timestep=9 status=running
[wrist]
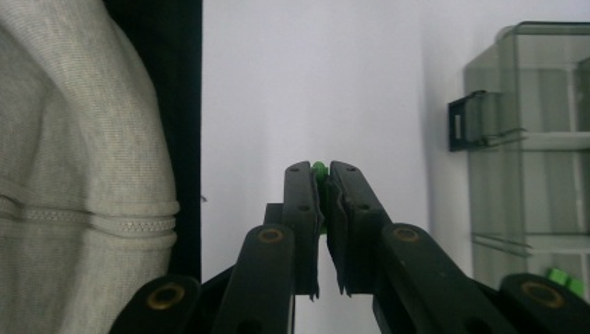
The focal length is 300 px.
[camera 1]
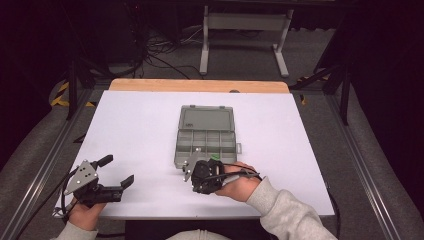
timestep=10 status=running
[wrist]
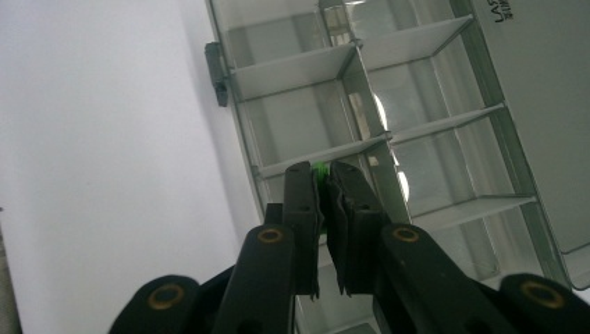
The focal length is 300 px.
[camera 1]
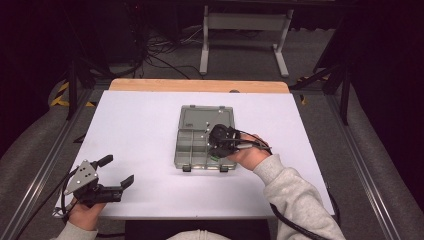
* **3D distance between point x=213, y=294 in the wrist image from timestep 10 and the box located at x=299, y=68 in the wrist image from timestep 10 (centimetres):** 12.4
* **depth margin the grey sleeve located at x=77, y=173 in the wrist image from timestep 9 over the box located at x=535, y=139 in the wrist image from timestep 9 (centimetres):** 6.1
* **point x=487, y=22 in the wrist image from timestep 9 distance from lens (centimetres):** 17.5
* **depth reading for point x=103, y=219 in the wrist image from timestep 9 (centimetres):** 18.5
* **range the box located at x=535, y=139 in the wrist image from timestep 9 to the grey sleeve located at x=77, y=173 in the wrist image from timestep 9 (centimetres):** 25.8
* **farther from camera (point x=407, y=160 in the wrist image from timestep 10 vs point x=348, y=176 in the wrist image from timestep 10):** point x=407, y=160 in the wrist image from timestep 10
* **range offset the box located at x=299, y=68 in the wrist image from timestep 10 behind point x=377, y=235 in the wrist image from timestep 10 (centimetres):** 8.3
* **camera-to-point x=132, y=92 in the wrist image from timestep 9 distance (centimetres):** 18.6
